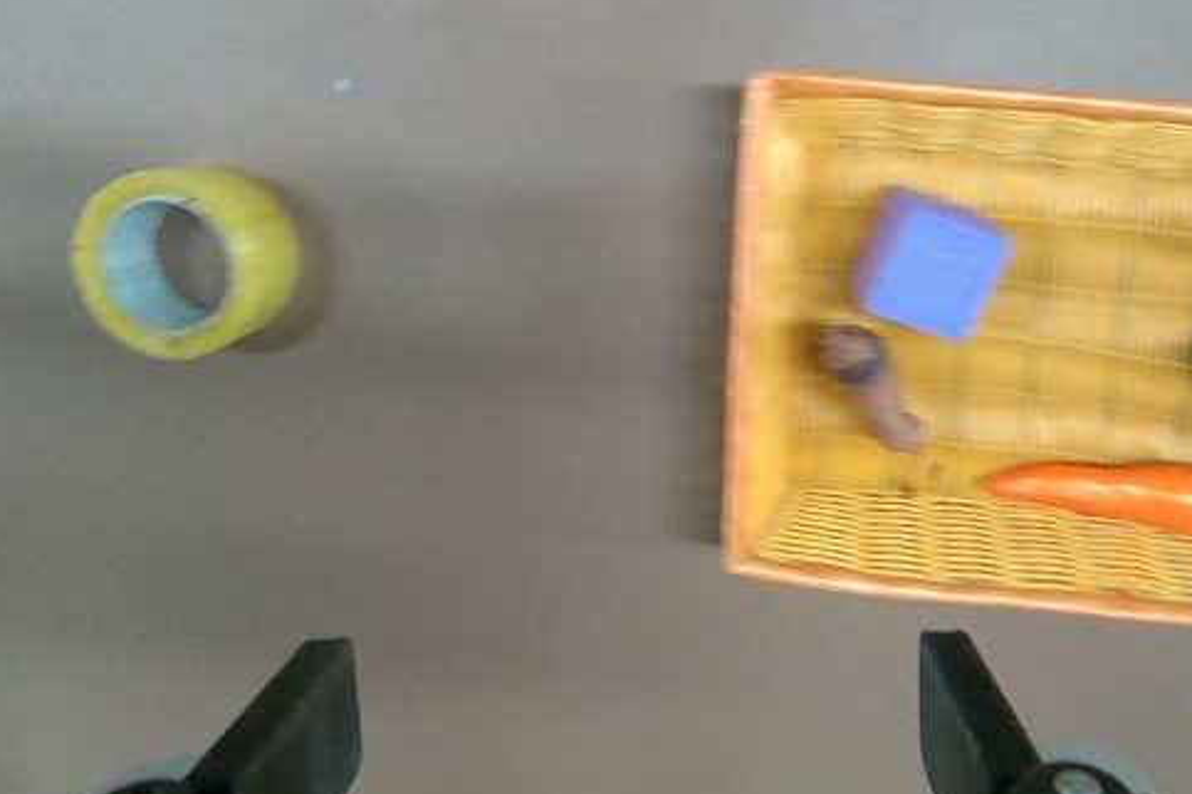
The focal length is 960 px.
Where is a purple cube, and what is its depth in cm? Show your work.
Pixel: (933, 260)
Endpoints: (867, 242), (992, 289)
Span in the image = √((992 - 867)² + (289 - 242)²) = 134 px
Actual span ≈ 7.1 cm
Distance = focal length × actual span / span in the image = 960 × 7.1 / 134 = 50.9 cm
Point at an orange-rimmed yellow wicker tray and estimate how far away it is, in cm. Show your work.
Pixel: (1131, 204)
Endpoints: (1083, 609), (1123, 101)
Span in the image = √((1123 - 1083)² + (609 - 101)²) = 510 px
Actual span ≈ 28.4 cm
Distance = focal length × actual span / span in the image = 960 × 28.4 / 510 = 53.5 cm
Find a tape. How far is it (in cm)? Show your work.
Pixel: (132, 298)
Endpoints: (185, 169), (185, 357)
Span in the image = 357 - 169 = 188 px
Actual span ≈ 10.8 cm
Distance = focal length × actual span / span in the image = 960 × 10.8 / 188 = 55.1 cm
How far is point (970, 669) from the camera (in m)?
0.134
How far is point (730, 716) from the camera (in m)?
0.632
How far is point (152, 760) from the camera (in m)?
0.662
